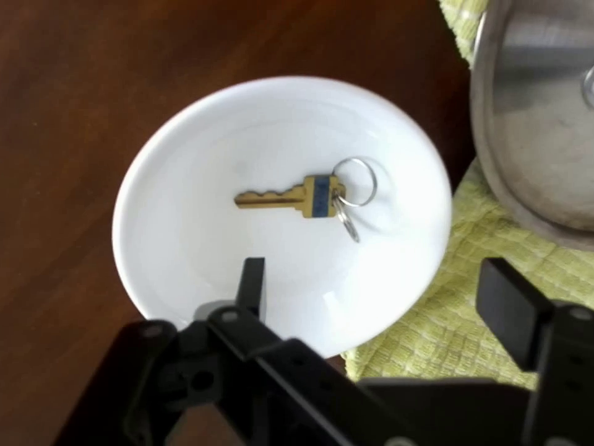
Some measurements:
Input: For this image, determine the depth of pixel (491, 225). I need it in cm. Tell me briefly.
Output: Pixel (491, 225) is at a depth of 22.8 cm.
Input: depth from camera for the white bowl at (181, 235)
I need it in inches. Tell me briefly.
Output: From where the picture was taken, the white bowl at (181, 235) is about 7.5 in away.
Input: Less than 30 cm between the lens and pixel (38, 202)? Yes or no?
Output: yes
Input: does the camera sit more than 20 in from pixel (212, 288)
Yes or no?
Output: no
